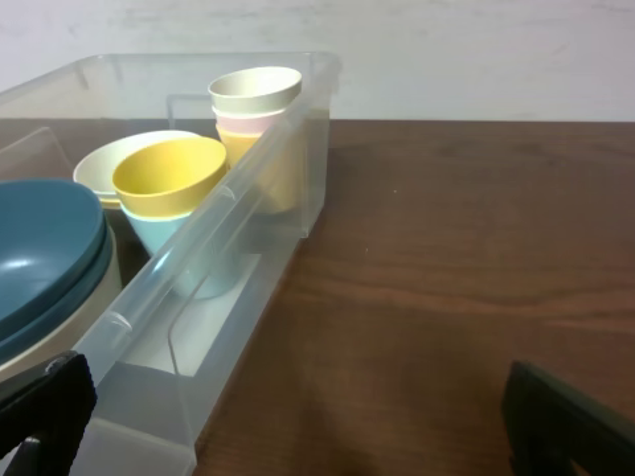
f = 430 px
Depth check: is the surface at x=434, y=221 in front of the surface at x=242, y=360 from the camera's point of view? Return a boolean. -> false
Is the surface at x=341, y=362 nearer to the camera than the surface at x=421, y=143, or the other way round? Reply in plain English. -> The nearer to the camera, of the surface at x=421, y=143 and the surface at x=341, y=362, is the surface at x=341, y=362.
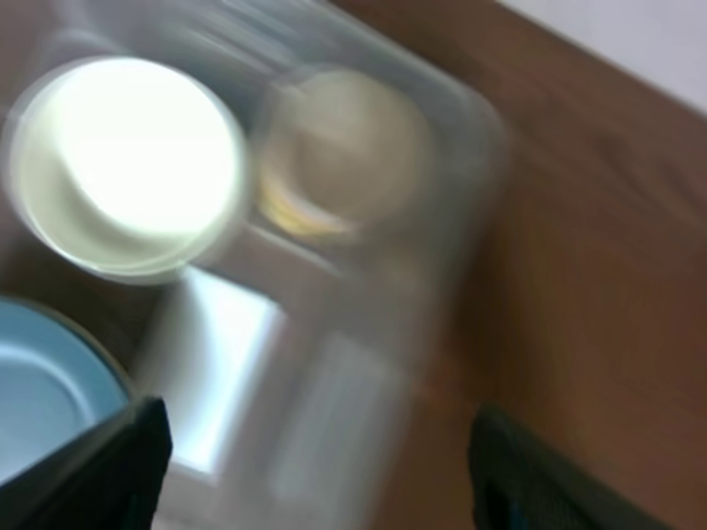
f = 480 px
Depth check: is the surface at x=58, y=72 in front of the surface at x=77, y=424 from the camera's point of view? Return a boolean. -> false
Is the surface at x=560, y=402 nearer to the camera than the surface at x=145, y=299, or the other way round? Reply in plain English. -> The nearer to the camera, of the surface at x=145, y=299 and the surface at x=560, y=402, is the surface at x=145, y=299.
